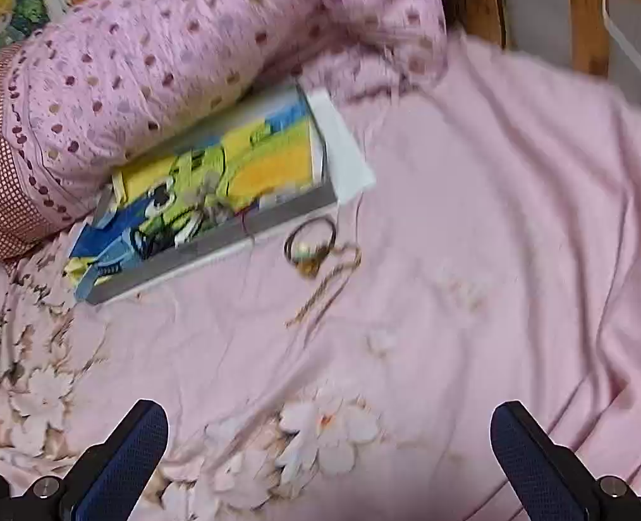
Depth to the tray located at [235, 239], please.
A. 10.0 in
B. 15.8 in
B
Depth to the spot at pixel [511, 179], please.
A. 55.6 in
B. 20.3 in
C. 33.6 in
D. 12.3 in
D
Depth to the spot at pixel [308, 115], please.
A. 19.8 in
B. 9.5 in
A
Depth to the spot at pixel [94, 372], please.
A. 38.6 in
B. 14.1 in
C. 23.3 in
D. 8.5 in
B
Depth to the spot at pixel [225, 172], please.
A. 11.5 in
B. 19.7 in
B
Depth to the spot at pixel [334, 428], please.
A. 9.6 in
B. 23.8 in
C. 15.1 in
A
